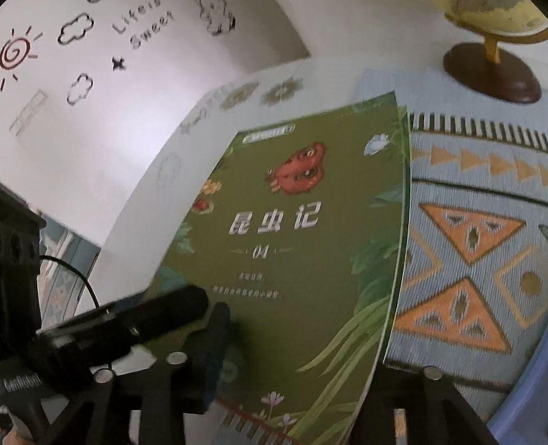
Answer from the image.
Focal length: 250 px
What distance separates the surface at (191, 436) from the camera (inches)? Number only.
5.4
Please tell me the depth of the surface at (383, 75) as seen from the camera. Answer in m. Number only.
0.255
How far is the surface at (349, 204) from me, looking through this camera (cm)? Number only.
12.6
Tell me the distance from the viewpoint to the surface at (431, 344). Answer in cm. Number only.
10.7
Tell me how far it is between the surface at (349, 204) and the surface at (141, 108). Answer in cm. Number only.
141.4
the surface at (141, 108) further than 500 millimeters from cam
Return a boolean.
True
